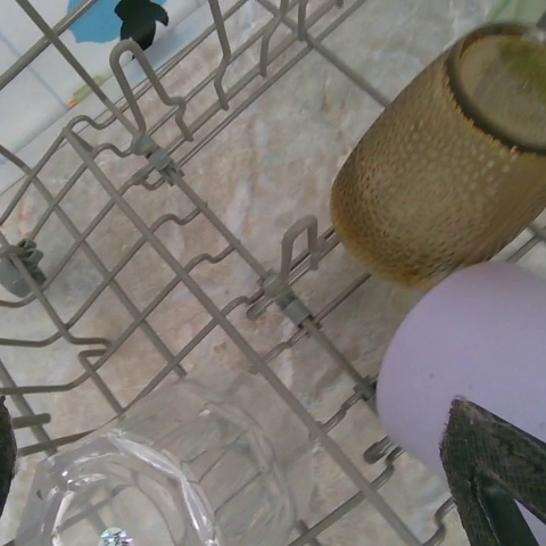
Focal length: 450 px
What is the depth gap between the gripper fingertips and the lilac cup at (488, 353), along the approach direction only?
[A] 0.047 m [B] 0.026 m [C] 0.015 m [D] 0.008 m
[A]
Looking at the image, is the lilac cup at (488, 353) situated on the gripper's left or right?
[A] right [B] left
[A]
